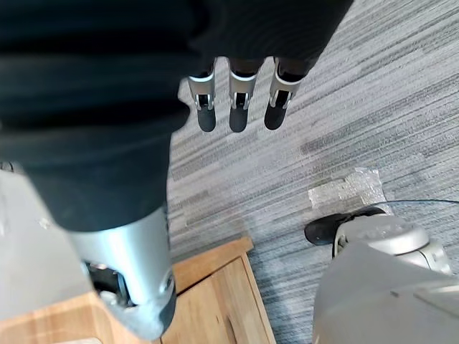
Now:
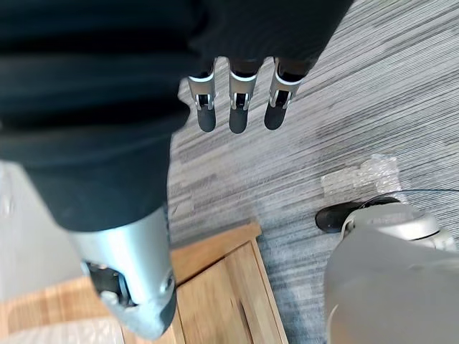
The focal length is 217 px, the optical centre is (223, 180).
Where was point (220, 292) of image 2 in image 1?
[206, 310]
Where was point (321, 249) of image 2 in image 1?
[311, 261]
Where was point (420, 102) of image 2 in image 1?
[398, 117]
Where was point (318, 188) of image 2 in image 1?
[306, 202]
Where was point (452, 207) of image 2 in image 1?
[436, 216]
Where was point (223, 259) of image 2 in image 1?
[211, 275]
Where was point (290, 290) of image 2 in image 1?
[282, 303]
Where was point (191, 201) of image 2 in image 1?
[183, 217]
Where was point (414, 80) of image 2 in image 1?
[390, 97]
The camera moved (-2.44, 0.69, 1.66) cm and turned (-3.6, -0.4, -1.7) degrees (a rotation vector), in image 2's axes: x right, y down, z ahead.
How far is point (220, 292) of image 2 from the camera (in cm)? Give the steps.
Same point in image 1: (206, 310)
Lens distortion: small
Without the rotation = (206, 310) rotated by (3.6, 0.4, 1.7) degrees = (205, 292)
Shift in x = 205 − 220 = -15 px
Pixels from centre = 205 − 223 = -18 px
Depth = (focal length × move right − pixels from centre × move ahead) ÷ shift = (217 × (-2.44) − (-18) × 1.66) ÷ (-15) = (-529.48 − (-29.88)) ÷ (-15) = -499.6 ÷ (-15) = 33.3 cm
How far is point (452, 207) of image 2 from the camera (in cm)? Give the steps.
Same point in image 1: (436, 216)
Lens distortion: too large to triangulate
Depth ≈ 48.2 cm
